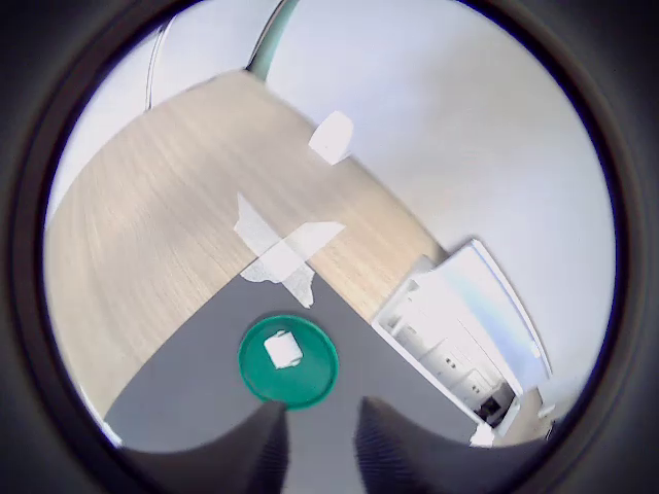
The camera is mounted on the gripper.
Please tell me the depth of the terminal at 283,351 as seen from the camera. (Unit: cm) Roughly is fine. Number only.
23
At what distance from the camera does the point at 487,230 appear, in cm? Roughly is fine. Number only.
25
The point at 413,51 is less than 8.3 centimeters from camera, true? True or false?
False.
For my depth test, please say which of the point at 129,210 and the point at 481,136 is the farther object.
point at 129,210
Please tell me the depth of the point at 402,95 as seen from the camera. (Unit: cm) Roughly is fine. Number only.
22
